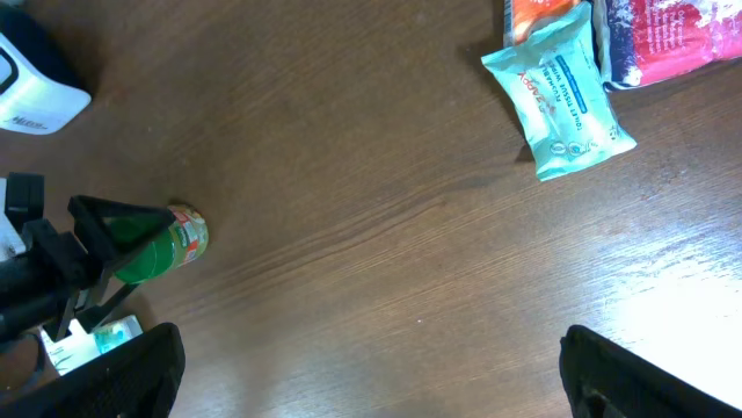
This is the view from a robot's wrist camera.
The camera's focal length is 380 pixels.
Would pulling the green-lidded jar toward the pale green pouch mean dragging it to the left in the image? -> No.
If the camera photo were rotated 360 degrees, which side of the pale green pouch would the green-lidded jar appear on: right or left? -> Left.
